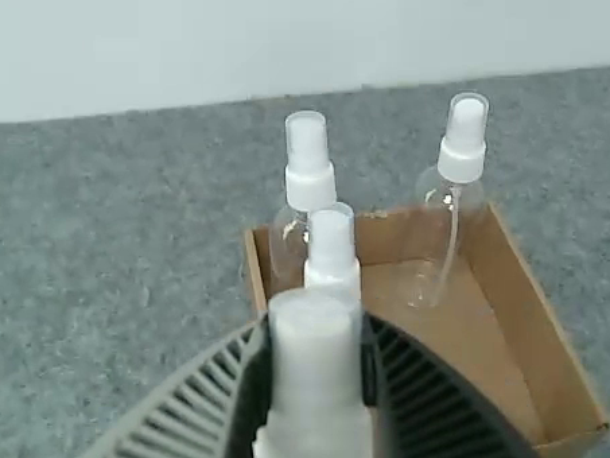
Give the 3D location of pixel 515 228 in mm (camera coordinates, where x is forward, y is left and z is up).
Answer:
(449, -159, 1)

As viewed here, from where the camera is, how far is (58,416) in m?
0.351

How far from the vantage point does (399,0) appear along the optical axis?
0.529m

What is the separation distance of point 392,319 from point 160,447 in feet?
1.057

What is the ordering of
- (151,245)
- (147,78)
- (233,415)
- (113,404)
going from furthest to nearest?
(147,78) → (151,245) → (113,404) → (233,415)

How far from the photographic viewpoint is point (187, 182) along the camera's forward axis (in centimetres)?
48.9

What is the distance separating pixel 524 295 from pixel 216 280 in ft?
0.667

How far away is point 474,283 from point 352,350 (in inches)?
12.66

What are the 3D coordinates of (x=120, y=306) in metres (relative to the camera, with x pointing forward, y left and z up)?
(0.405, 0.119, -0.050)

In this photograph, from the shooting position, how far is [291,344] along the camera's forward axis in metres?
0.118

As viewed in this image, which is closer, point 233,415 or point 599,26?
point 233,415

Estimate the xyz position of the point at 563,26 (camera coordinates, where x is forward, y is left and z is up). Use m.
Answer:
(0.575, -0.250, 0.196)

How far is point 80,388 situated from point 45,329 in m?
0.052

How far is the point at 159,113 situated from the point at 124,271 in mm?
178

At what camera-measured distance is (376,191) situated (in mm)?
487

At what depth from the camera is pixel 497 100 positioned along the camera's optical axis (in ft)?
1.820

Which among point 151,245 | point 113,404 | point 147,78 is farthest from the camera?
point 147,78

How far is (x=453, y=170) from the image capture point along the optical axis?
0.354 metres

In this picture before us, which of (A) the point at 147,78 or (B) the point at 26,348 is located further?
(A) the point at 147,78

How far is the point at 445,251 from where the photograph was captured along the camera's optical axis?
41.5 cm

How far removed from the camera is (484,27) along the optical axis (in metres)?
0.564

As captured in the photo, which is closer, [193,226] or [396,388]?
[396,388]

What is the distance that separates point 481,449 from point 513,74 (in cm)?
56.6
